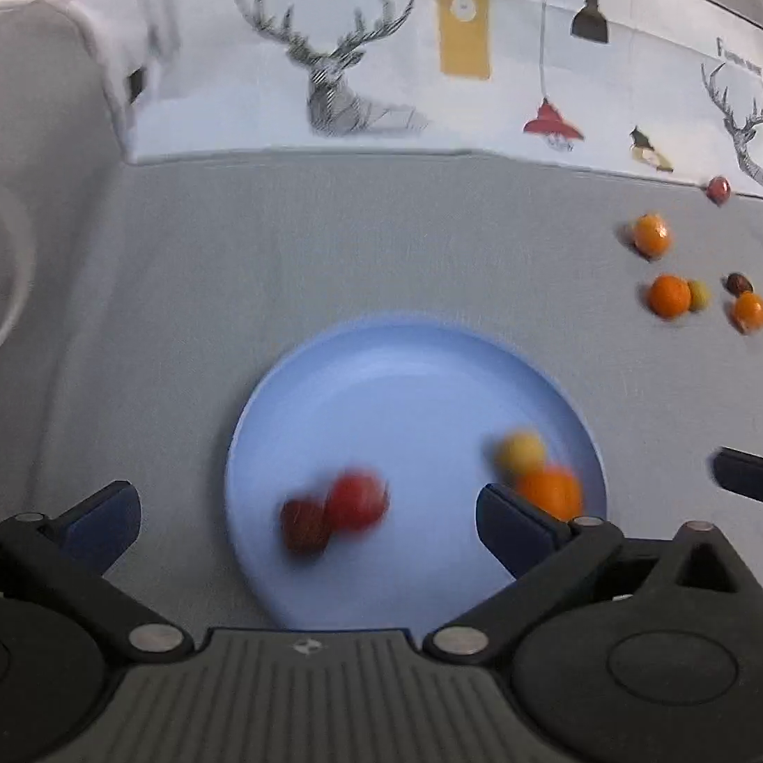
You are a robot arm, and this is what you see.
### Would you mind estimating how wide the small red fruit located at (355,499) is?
about 2.9 cm

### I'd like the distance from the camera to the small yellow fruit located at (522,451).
about 25.3 cm

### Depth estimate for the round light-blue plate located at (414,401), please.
about 28.5 cm

